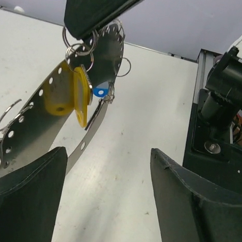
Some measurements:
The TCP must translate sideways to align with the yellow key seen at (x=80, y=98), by 19 mm to the left.
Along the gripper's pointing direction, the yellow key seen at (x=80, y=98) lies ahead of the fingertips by 30 mm.
